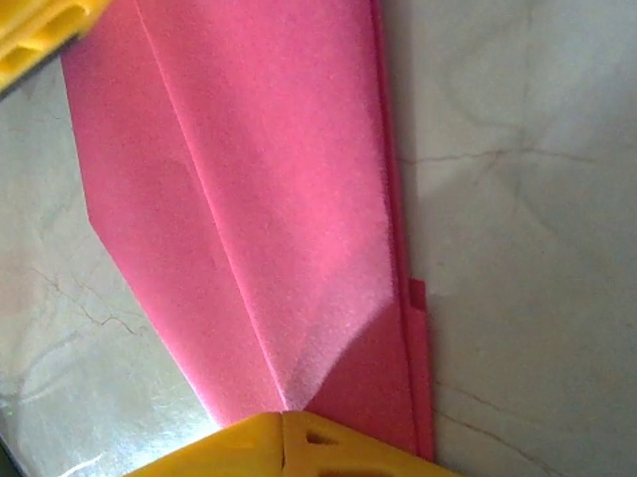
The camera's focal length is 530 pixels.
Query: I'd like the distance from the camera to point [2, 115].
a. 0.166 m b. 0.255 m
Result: a. 0.166 m
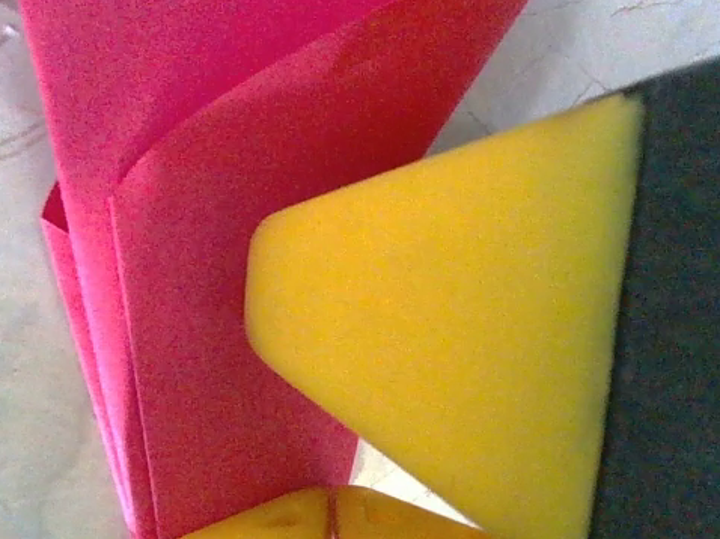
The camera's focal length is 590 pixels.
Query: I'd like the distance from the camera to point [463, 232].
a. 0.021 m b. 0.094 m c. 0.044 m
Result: c. 0.044 m
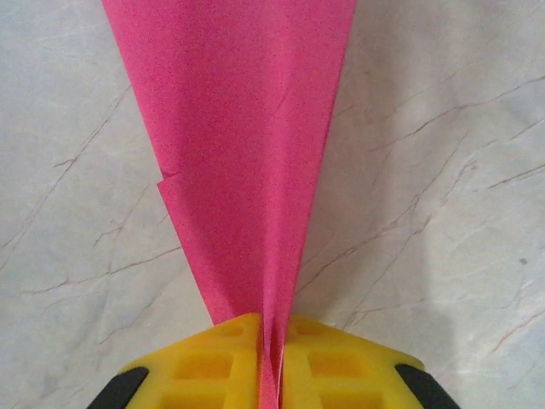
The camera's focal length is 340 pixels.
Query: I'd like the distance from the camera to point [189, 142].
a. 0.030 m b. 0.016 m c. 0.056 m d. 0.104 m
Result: d. 0.104 m
